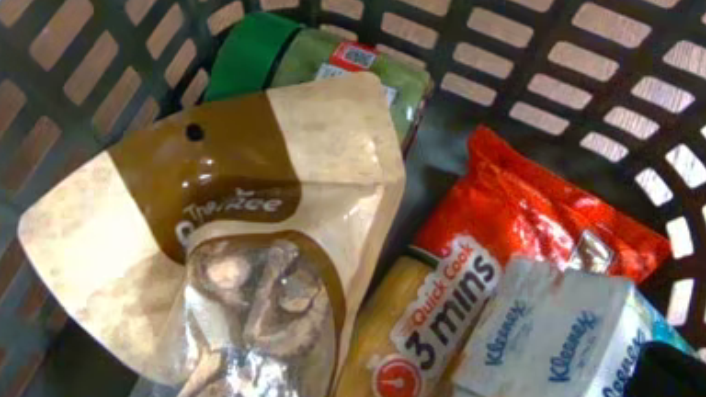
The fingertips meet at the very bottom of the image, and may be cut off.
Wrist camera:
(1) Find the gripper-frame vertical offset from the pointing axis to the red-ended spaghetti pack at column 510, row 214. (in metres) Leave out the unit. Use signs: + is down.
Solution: 0.060
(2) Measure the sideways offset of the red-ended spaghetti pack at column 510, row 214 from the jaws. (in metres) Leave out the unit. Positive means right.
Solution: 0.079
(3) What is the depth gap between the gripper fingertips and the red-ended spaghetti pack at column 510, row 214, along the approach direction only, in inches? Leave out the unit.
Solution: 6.1
